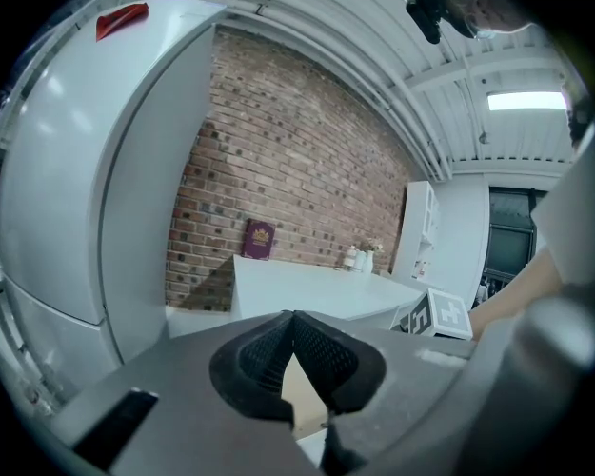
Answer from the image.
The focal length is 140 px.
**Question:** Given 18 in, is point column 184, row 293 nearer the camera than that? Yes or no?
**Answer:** no

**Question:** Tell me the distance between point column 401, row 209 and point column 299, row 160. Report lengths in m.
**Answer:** 1.521 m

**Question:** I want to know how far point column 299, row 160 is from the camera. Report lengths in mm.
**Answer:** 903 mm

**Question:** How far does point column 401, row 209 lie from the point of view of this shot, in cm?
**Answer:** 162.5 cm

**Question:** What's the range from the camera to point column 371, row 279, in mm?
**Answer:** 1025 mm

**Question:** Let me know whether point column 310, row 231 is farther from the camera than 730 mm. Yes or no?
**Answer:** yes

